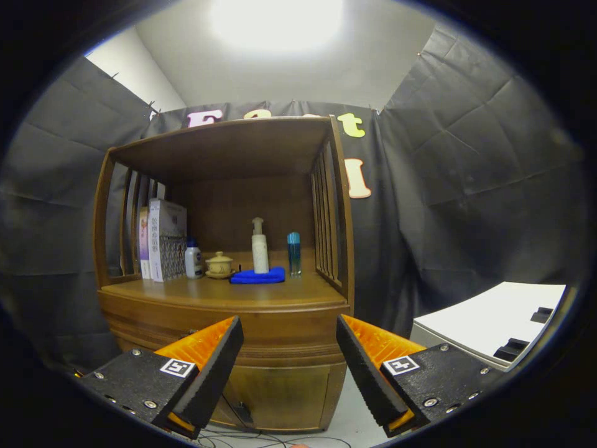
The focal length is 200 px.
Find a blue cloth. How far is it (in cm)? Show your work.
Location: (241, 277)
Endpoints: (231, 277), (285, 274)
Size in pixels = √((285 − 231)² + (277 − 274)²) = 54 px
Actual size ≈ 14.2 cm
Depth = focal length × actual size ÷ size in pixels = 200 × 14.2 ÷ 54 = 52.6 cm
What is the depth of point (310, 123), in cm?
34.7
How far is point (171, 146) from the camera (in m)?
0.388
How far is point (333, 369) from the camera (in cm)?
29.1
